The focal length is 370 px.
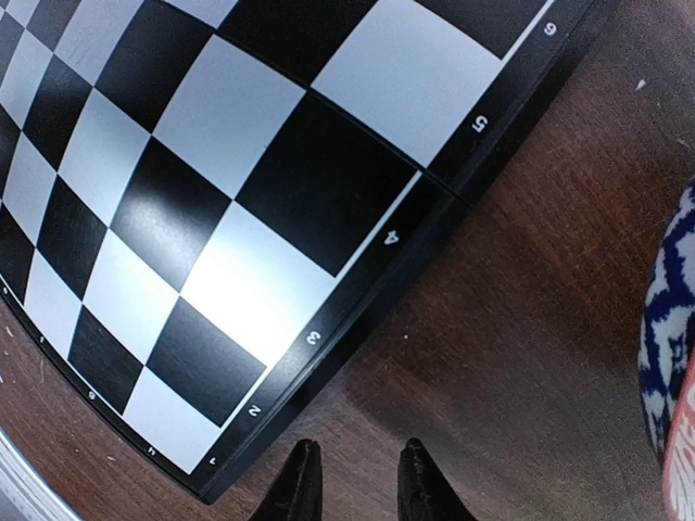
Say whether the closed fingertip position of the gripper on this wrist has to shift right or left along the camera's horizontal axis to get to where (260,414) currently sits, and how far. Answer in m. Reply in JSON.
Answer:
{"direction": "left", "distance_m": 0.029}

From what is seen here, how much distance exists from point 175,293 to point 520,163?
0.101 metres

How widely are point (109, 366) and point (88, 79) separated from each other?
3.75 inches

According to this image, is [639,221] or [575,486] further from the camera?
[575,486]

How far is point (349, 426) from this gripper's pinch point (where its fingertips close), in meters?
0.022

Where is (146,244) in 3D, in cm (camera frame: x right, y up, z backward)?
(-5.8, 0.4, -9.2)

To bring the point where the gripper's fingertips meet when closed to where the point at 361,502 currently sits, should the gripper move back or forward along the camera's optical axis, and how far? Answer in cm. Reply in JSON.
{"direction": "forward", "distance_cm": 2.9}

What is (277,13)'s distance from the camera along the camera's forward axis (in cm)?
7.5

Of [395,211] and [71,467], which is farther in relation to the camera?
[71,467]

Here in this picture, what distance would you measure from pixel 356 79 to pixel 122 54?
0.072 meters

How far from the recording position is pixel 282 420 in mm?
98

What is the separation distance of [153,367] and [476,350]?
0.325ft

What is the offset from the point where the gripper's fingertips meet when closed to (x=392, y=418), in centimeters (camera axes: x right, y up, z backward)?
(1.1, 0.3, -1.9)

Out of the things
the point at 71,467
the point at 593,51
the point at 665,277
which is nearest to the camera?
the point at 665,277

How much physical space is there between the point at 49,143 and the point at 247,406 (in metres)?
0.110

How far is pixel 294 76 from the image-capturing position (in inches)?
3.08

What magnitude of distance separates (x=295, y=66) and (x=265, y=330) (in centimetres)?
6.6

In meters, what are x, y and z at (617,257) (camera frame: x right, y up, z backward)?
(0.079, 0.000, -0.090)

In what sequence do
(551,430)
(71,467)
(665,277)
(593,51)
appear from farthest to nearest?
(71,467), (551,430), (593,51), (665,277)

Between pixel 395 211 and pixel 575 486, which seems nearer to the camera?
pixel 395 211

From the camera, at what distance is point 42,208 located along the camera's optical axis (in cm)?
9.7

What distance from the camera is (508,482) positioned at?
11.0cm

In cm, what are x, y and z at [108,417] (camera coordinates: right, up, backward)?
(-9.4, -6.1, -11.1)

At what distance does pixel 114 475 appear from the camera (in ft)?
0.473

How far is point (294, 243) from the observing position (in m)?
0.086

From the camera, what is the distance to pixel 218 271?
0.091 metres

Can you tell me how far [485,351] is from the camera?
0.334ft
